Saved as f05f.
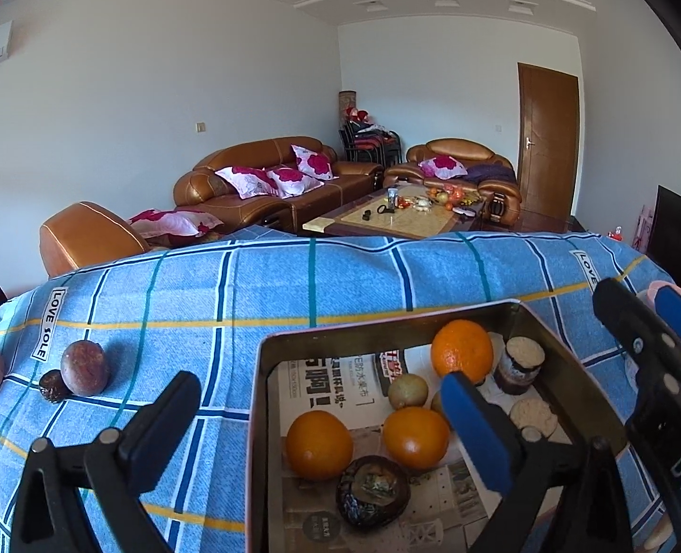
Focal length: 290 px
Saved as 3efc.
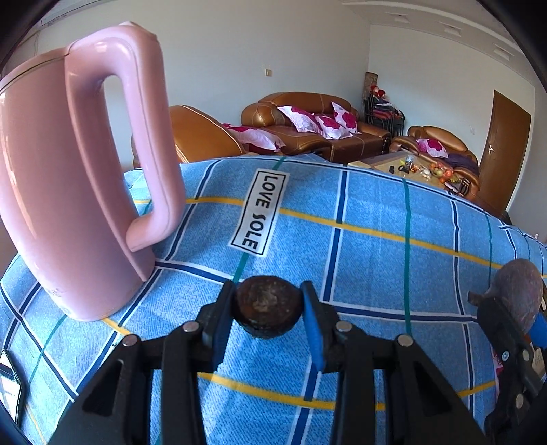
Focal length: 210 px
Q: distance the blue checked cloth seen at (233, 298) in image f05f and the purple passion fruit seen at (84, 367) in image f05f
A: About 14.7 centimeters
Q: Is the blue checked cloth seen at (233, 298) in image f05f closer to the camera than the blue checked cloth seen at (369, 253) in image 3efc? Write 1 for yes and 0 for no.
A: 0
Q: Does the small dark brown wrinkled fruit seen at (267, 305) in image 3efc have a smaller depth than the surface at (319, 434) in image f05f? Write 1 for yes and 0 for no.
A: 1
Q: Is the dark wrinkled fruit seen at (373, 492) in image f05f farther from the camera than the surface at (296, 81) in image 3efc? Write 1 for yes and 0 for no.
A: 0
